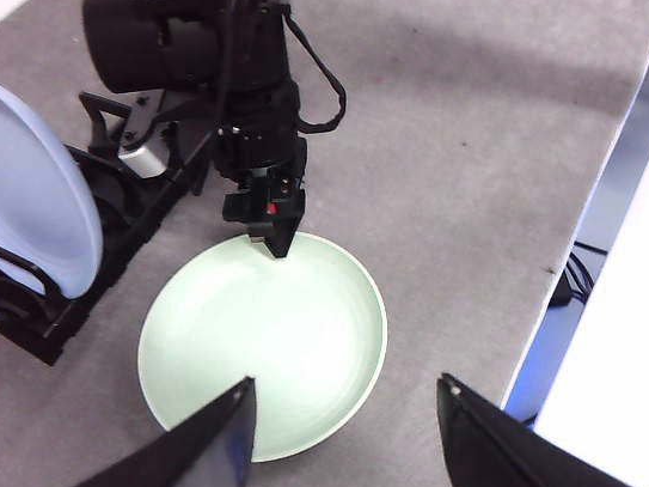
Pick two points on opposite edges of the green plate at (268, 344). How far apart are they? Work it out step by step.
Actual size ≈ 19.8 cm
Opposite edges: (156, 300), (374, 382)
Apparent size = √((374 - 156)² + (382 - 300)²) = 233 px
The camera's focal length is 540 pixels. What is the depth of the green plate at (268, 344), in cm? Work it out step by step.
Depth = focal length × actual size / apparent size = 540 × 19.8 / 233 = 45.9 cm
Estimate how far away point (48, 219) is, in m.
0.463
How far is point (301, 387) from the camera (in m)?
0.432
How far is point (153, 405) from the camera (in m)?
0.419
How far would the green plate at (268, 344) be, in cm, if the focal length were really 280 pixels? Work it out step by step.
Depth = focal length × actual size / apparent size = 280 × 19.8 / 233 = 23.8 cm
